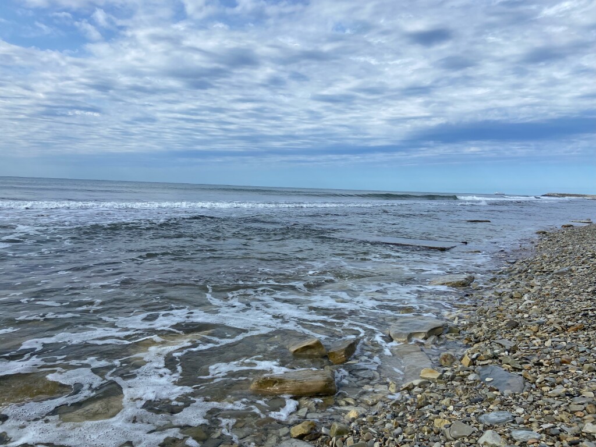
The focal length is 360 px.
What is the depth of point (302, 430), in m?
3.07
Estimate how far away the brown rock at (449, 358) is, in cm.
419.5
